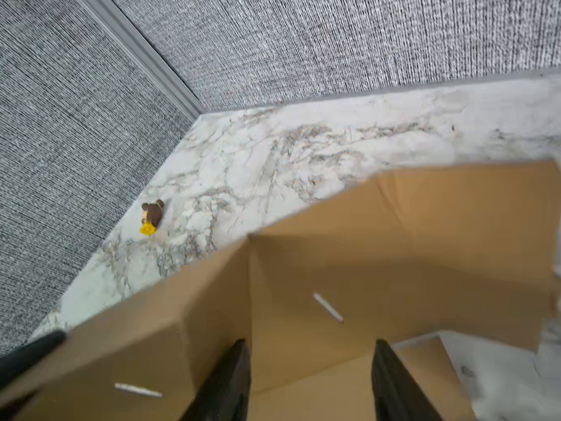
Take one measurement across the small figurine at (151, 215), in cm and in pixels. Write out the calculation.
Real span: about 5.2 cm
Edges: (150, 234), (152, 203)
Apparent span = sqrt((152 - 150)^2 + (234 - 203)^2) = 31 px
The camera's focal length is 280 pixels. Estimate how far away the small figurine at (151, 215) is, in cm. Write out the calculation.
Distance from the camera = focal length * real span / apparent span = 280 * 5.2 / 31 = 47.0 cm
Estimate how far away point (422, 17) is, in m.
0.34
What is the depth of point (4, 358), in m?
0.10
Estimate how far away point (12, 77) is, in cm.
49.7
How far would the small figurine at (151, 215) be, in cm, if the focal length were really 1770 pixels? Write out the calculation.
Distance from the camera = focal length * real span / apparent span = 1770 * 5.2 / 31 = 296.9 cm
